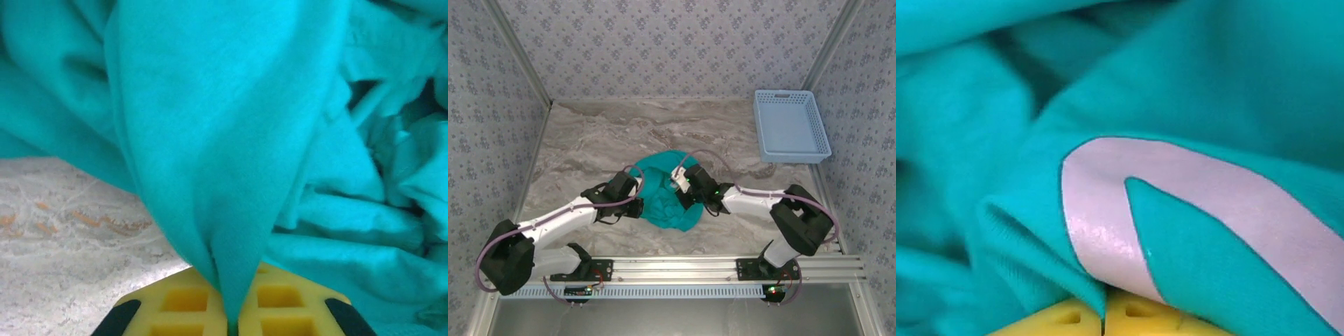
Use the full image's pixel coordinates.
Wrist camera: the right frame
- the shiny pale printed curve near 1224,212 vertical misalignment, end effector frame: 3.1cm up
- required lateral move for the shiny pale printed curve near 1224,212: right
